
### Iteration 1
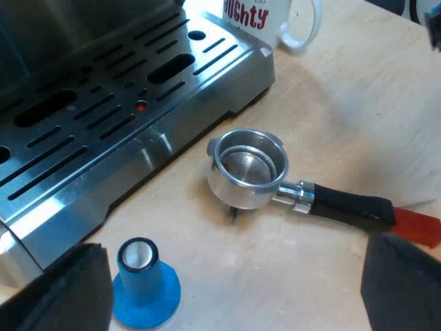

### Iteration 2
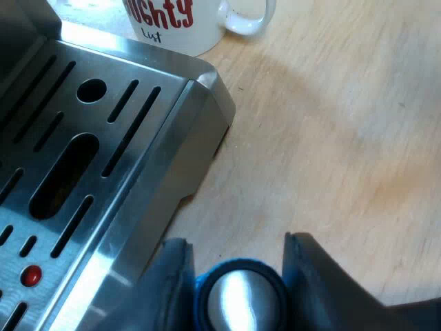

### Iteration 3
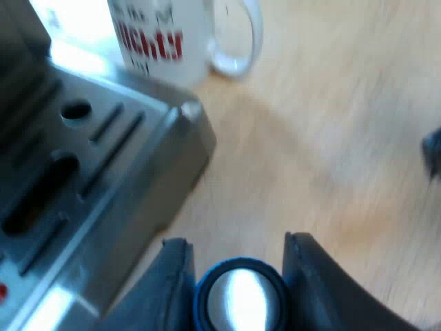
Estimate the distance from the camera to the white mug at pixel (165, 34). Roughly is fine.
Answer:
Depth: 12 in.
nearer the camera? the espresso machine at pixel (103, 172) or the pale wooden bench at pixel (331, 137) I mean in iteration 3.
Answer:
The espresso machine.
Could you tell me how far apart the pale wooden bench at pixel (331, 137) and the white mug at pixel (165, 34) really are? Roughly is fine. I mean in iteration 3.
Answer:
My estimate is 6 in.
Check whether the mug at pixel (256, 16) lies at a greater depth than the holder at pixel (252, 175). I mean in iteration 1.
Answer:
yes
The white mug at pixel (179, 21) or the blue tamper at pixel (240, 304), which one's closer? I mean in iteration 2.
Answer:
Looks like the blue tamper.
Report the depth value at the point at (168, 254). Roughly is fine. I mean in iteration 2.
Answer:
4 in from the camera.
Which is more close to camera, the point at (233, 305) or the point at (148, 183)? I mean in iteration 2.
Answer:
The point at (233, 305), it seems.
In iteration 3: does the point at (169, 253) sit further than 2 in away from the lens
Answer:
yes
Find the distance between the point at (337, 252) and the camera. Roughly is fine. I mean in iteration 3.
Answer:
Roughly 11 in from the viewpoint.
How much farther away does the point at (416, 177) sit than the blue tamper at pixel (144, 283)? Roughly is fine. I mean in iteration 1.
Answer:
About 6 in.
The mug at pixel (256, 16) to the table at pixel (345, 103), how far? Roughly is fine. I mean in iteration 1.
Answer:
5 in or so.
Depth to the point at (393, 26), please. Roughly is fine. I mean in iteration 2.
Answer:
Somewhere near 13 in.
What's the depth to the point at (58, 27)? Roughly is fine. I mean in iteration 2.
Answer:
Somewhere near 12 in.
